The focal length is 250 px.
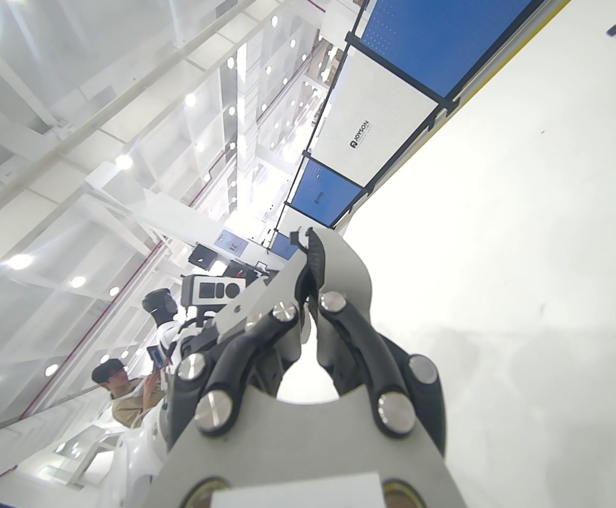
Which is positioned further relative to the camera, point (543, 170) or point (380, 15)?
point (380, 15)

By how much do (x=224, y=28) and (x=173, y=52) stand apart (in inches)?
57.07

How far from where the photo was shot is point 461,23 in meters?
1.565

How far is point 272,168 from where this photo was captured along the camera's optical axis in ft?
26.686

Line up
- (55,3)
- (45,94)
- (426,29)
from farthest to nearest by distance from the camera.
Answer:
(45,94)
(55,3)
(426,29)

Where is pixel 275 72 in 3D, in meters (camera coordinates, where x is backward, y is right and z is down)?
(-7.578, -1.011, -5.986)

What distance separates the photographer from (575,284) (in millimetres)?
134

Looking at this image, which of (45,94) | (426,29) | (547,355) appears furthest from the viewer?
(45,94)

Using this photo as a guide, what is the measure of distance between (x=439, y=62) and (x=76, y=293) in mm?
9696

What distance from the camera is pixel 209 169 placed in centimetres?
797.2

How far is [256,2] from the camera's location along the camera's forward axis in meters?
6.274

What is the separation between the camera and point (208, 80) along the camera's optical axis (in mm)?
6343

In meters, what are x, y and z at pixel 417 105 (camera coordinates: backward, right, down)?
(-2.094, 1.023, -1.364)

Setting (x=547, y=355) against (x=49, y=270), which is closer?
(x=547, y=355)

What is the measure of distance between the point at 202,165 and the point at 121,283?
16.281 ft

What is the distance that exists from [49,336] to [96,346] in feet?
4.014

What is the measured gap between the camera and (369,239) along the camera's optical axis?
507 mm

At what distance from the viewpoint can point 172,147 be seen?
670.8 centimetres

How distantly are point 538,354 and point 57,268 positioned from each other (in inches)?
352.56

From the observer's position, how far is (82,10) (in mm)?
4444

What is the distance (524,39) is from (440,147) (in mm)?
1952

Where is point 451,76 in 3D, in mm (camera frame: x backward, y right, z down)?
(-1830, 1169, -1437)

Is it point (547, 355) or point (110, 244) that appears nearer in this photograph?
point (547, 355)
